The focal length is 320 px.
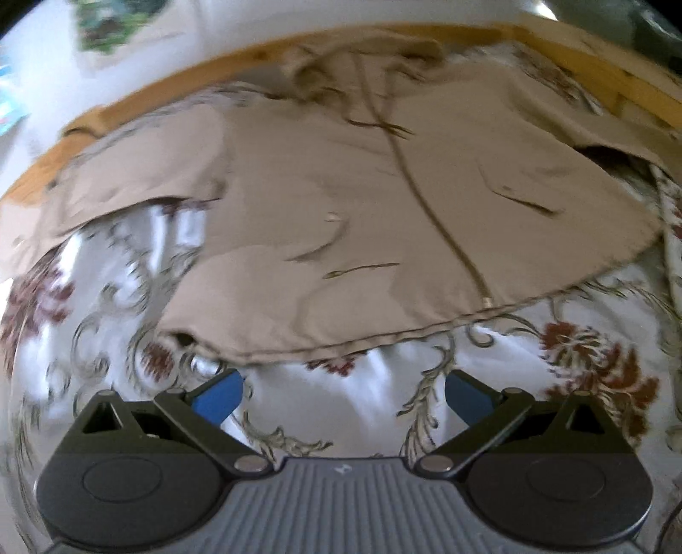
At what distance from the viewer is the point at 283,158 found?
35.7 centimetres

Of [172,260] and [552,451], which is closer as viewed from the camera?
[552,451]

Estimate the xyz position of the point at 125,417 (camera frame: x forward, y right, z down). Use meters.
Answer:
(0.066, -0.060, 0.034)

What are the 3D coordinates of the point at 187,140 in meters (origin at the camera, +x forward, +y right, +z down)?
(0.411, -0.249, -0.244)

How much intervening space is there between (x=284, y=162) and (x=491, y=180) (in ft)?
0.82

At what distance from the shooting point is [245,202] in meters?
0.32

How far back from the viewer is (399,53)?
531 mm

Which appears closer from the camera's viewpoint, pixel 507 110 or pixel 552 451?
pixel 552 451

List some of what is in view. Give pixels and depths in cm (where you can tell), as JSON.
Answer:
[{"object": "tan zip-front hooded jacket", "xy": [384, 222], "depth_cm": 29.5}, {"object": "floral bedsheet", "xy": [510, 380]}]

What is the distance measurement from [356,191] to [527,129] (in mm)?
331

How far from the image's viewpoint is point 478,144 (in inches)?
14.89

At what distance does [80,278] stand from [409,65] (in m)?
0.68

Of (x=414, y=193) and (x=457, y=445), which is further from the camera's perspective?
(x=414, y=193)

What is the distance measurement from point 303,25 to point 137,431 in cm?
79.9

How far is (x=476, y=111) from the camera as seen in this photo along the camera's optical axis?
1.394ft

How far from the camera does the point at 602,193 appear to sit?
1.028ft

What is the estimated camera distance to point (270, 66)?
0.54 metres

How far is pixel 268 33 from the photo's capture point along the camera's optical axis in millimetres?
519
